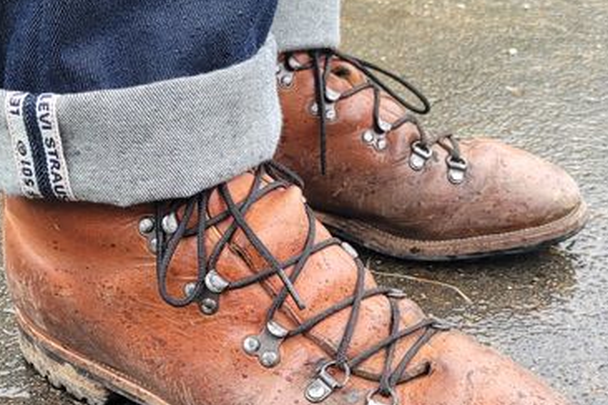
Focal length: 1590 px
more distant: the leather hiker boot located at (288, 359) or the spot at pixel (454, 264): the spot at pixel (454, 264)
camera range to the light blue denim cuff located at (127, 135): 77.8 centimeters
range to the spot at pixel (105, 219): 81.8 centimeters
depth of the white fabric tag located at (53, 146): 78.0 centimeters
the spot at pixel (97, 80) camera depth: 76.7 centimeters
